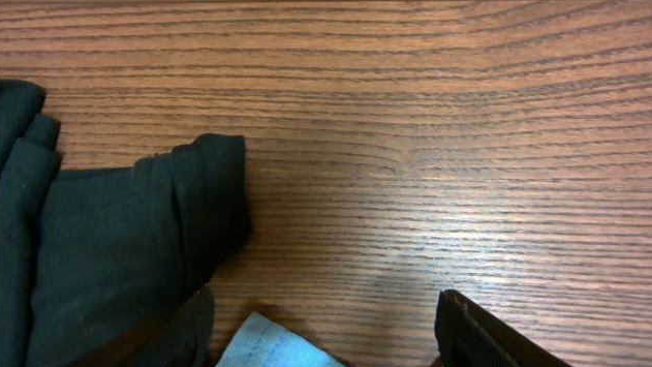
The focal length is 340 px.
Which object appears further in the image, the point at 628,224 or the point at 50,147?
the point at 50,147

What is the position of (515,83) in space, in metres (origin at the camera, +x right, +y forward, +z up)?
(0.081, 0.143, 0.043)

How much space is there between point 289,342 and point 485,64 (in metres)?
0.141

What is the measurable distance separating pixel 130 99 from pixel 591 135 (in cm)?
20.5

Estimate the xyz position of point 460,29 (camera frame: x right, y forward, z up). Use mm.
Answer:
(60, 149, 69)

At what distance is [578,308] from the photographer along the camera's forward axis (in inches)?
4.93

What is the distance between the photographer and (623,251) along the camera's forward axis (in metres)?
0.127

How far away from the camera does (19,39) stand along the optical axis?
17.3 centimetres

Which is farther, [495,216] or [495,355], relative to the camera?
[495,216]

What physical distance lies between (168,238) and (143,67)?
0.090m

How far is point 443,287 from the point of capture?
0.431 feet

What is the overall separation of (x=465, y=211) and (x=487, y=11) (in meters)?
0.091

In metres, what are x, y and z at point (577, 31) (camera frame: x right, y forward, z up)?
(0.109, 0.144, 0.066)

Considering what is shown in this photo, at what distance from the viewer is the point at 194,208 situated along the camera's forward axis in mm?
129

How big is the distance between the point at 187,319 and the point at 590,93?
0.171 m

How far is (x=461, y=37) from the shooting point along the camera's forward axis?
5.86 inches

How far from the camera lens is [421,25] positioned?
0.498 feet

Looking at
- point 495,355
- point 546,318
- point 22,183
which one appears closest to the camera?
point 495,355

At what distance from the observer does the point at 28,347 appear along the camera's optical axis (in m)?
0.135

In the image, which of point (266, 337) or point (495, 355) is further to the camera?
point (266, 337)

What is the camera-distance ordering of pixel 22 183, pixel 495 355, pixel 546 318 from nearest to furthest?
pixel 495 355 → pixel 546 318 → pixel 22 183

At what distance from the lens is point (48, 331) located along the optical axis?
5.29 inches

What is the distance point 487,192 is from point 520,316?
0.049 m
